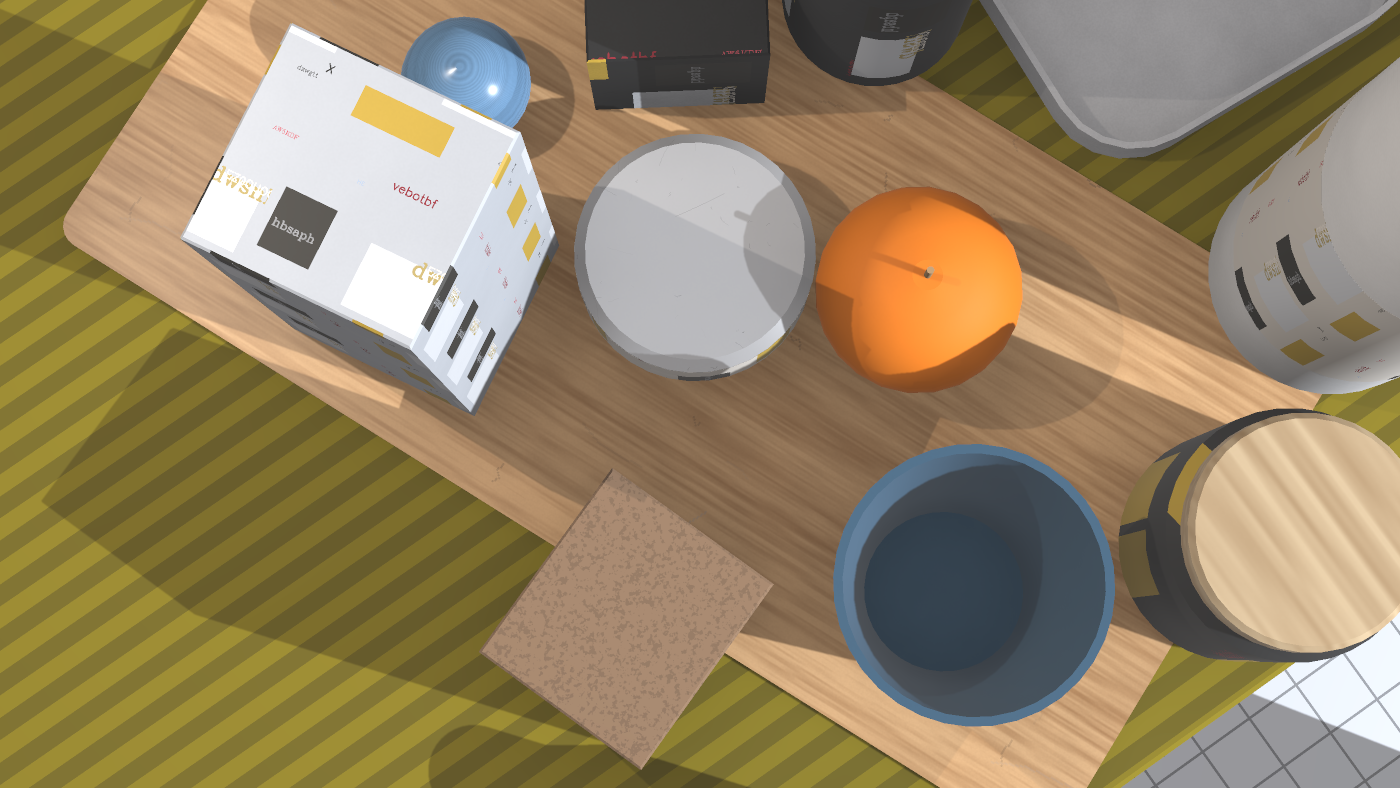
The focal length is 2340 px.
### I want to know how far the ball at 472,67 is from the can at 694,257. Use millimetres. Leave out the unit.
102

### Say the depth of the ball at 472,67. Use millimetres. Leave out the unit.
814

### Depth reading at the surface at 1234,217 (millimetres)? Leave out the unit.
824

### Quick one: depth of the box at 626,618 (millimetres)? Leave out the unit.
742

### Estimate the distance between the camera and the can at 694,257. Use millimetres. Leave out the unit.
818

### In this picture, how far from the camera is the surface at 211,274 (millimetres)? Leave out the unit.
853

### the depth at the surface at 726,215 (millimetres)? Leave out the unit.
820

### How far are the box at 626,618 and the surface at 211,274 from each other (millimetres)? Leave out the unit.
222

